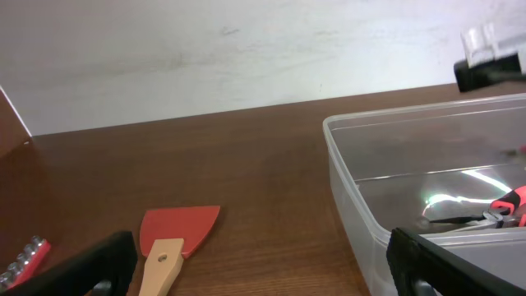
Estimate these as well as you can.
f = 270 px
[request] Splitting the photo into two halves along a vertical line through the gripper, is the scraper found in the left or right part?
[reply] Left
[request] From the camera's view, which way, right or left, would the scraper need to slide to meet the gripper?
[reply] Right
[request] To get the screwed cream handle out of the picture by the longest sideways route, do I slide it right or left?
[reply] Right
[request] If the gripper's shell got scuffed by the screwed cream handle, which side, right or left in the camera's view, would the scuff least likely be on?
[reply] Right
